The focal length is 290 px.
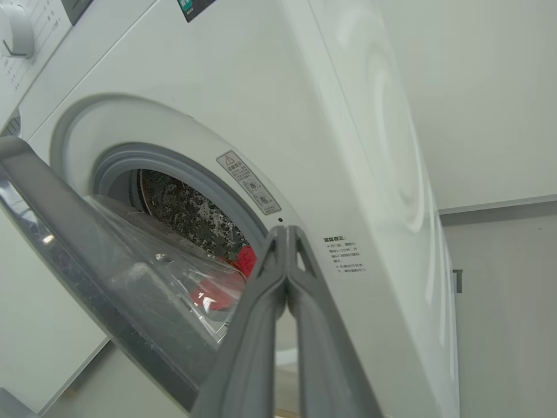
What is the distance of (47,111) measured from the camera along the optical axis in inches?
13.76

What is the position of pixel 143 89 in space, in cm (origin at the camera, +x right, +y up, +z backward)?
(-12.7, 11.2, -27.1)

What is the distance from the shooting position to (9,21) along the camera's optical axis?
0.288 meters

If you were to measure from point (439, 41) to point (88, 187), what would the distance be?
0.730 metres

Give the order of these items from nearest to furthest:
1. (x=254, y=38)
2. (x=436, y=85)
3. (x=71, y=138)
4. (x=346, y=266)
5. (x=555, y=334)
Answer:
(x=254, y=38)
(x=346, y=266)
(x=71, y=138)
(x=555, y=334)
(x=436, y=85)

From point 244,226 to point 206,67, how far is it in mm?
161

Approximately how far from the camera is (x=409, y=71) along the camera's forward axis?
67.2 cm

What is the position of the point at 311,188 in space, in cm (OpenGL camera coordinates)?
(2.9, 1.8, -25.3)

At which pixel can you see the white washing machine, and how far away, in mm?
(346, 146), 230 mm

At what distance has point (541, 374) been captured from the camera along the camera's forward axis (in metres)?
0.458

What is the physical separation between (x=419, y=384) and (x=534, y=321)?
0.418 m

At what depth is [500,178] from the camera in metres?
0.685

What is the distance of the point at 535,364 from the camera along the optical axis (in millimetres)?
478

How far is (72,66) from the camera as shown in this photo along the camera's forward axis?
0.299 metres

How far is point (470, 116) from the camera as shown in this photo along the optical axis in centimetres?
65.8

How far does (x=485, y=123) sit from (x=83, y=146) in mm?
780

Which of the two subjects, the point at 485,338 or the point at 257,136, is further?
the point at 485,338

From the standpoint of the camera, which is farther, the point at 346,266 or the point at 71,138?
the point at 71,138
